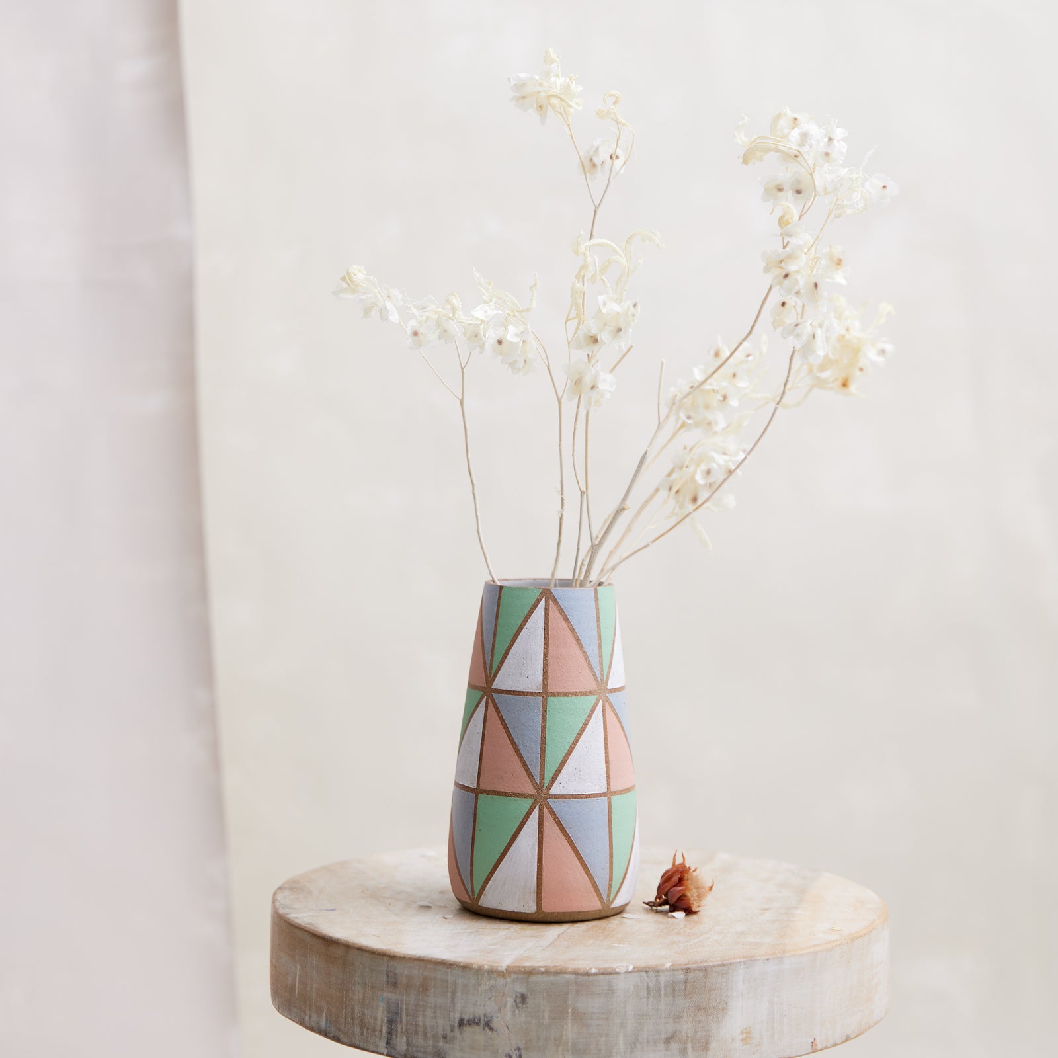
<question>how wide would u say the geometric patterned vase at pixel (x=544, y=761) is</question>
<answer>9.6 centimeters</answer>
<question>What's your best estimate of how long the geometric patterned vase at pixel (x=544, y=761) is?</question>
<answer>19.0 centimeters</answer>
